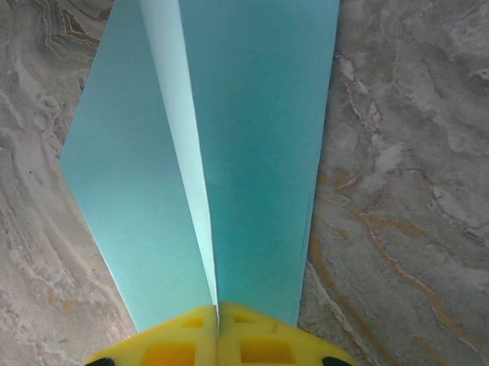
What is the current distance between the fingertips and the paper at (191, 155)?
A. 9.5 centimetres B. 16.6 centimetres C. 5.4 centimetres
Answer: C
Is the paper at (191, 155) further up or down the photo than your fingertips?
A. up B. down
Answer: A
